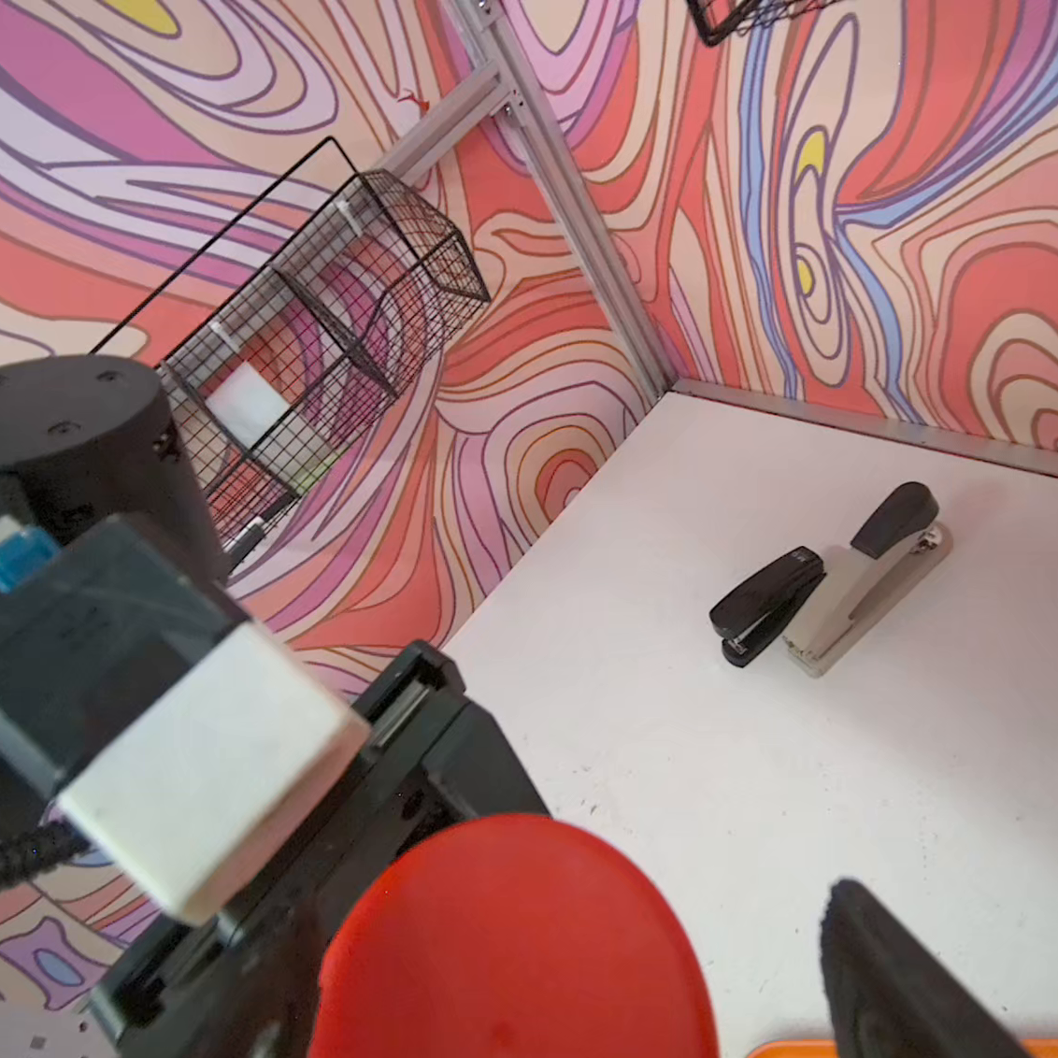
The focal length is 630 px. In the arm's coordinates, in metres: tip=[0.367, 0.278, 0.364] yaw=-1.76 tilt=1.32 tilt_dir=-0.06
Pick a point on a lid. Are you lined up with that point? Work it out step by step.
Lid: at (518, 970)
Spot straight below the gripper: (602, 933)
Error right in the image: about -0.011 m
Error up in the image: about -0.004 m
Image right, in the arm's axes = (cos(yaw), sin(yaw)) = (cos(-1.76), sin(-1.76)) = (-0.188, -0.982)
Image up, in the arm's axes = (-sin(yaw), cos(yaw)) = (0.982, -0.188)
Move = error right * image right + error up * image up = -0.011 * (-0.188, -0.982) + (-0.004) * (0.982, -0.188) = (-0.002, 0.012) m
Target = tip + move = (0.367, 0.278) + (-0.002, 0.012) = (0.365, 0.290) m
Length of the move = sqrt((-0.002)^2 + 0.012^2) = 0.012 m
Lined up (within 0.02 m)? 0.012 < 0.02, so yes
